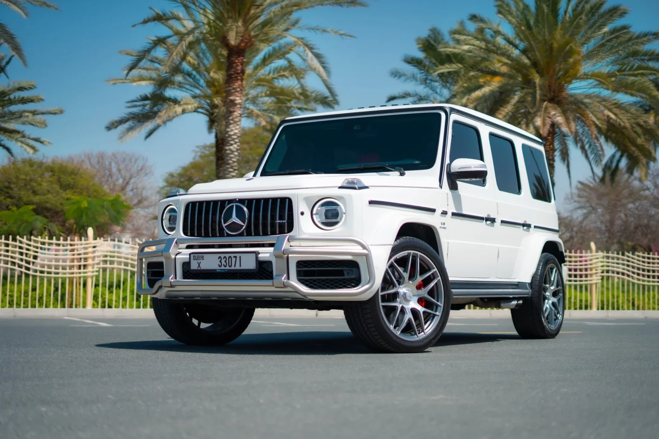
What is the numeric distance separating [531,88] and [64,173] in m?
37.6

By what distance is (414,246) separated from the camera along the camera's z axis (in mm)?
6793

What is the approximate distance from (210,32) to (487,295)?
16388 millimetres

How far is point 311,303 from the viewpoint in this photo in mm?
6746

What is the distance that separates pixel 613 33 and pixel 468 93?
4300 mm

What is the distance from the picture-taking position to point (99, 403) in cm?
417

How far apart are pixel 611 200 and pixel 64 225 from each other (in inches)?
1366

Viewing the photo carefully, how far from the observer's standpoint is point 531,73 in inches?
938

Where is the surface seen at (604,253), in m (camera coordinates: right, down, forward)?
(7.38, 0.92, 22.72)

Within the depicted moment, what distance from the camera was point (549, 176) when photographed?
1037 cm

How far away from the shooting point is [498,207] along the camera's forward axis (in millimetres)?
8547

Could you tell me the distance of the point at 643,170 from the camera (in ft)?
89.2

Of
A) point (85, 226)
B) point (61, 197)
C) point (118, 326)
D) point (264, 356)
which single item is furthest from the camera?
point (61, 197)

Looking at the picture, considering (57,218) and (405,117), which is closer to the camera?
(405,117)

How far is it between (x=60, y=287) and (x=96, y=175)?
136 ft

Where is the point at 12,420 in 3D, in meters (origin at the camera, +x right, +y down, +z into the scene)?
(-1.41, 0.90, 3.77)

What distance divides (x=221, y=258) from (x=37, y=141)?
26643 mm

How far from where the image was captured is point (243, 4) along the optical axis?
21391 millimetres

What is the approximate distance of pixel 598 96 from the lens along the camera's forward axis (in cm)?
2434

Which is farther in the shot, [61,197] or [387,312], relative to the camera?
[61,197]

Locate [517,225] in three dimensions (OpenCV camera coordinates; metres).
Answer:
(1.98, 0.06, 8.92)

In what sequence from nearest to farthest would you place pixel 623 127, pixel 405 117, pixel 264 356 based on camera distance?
1. pixel 264 356
2. pixel 405 117
3. pixel 623 127

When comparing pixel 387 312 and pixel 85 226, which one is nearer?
pixel 387 312
